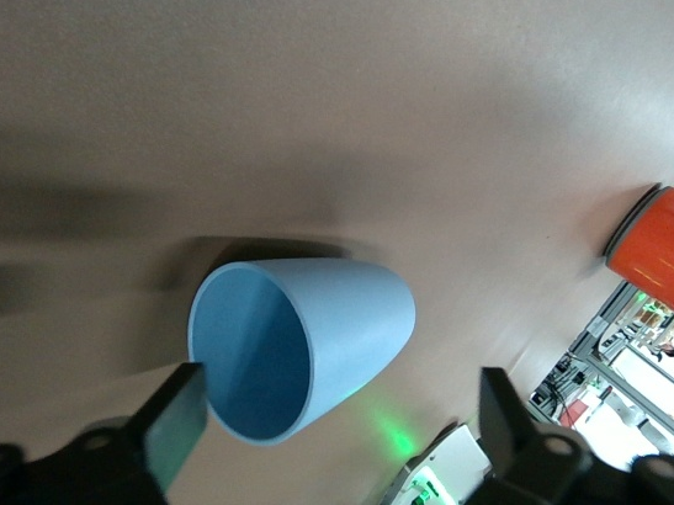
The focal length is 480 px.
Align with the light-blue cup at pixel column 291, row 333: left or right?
left
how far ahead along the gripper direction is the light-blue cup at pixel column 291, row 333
around 10.3 cm
